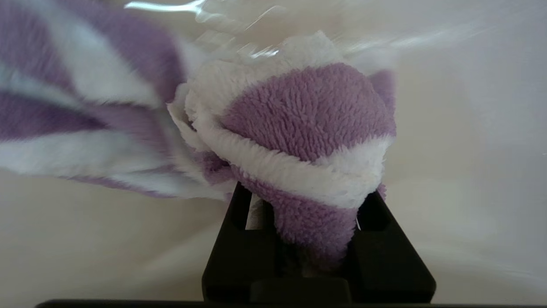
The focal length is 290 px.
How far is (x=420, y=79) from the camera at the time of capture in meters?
0.204

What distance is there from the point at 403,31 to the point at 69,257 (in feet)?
0.856

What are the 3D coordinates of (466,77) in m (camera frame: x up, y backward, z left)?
(0.052, -0.198, -0.133)

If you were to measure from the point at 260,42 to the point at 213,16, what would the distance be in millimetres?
32

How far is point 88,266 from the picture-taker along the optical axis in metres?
0.178

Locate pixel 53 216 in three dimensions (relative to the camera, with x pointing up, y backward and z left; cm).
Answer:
(-3.8, -17.0, 13.2)

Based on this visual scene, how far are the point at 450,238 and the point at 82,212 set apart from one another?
0.248m

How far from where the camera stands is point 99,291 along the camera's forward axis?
0.590ft

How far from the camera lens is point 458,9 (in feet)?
0.621

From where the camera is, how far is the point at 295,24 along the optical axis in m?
0.186

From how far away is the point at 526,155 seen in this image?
0.192m

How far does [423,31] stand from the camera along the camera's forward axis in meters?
0.196

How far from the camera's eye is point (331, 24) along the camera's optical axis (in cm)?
19.0

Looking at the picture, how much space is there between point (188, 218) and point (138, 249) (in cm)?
3.7
